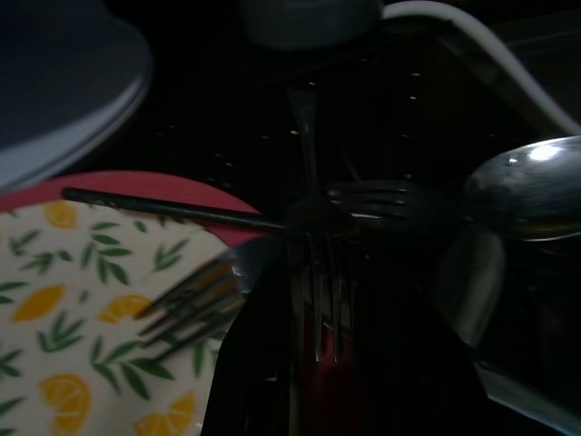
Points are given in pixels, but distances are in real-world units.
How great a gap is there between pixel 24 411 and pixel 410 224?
0.140m

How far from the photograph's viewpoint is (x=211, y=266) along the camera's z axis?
0.126m

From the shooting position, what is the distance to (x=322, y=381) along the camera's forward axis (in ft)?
0.292

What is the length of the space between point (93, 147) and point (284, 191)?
10.4cm

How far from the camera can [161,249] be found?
5.81 inches

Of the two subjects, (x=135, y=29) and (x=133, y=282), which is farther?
(x=135, y=29)

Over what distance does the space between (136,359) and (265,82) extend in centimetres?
18.6

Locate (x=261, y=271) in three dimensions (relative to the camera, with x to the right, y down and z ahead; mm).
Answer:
(-10, 17, 112)

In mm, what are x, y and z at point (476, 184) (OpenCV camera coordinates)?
(73, -13, 147)

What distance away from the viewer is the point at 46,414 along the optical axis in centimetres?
11.5

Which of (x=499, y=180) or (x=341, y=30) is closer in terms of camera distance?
(x=499, y=180)

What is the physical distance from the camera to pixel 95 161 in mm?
193

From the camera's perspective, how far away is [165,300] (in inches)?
5.14

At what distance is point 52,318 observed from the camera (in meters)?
0.135

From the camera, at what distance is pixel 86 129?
0.194 meters

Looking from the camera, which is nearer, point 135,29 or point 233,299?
point 233,299

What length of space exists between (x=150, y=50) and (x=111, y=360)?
20.0 cm
